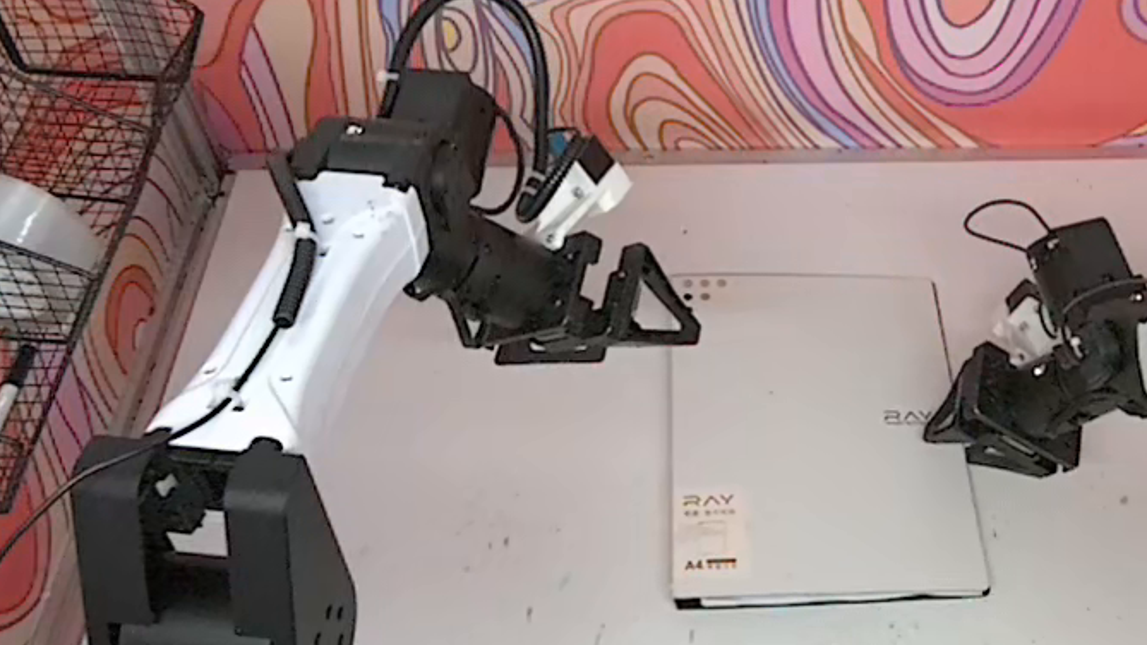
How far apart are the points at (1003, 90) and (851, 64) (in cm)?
15.4
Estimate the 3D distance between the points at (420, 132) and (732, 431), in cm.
44.5
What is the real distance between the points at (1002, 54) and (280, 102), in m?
0.70
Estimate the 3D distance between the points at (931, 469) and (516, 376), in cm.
36.5
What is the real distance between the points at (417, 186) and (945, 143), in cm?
73.2
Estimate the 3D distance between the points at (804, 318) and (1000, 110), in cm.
31.6
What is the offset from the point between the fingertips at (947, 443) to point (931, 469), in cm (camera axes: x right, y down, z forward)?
-1.3, 2.0, -0.3
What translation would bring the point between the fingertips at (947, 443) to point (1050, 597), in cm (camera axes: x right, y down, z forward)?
6.6, 10.7, -7.1
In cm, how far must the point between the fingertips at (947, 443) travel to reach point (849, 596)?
15.7
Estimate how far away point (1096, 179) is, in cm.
124.3
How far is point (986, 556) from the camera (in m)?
0.95
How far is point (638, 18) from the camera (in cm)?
115.4
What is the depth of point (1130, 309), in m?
0.78
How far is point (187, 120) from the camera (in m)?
1.21
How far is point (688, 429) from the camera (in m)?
1.03
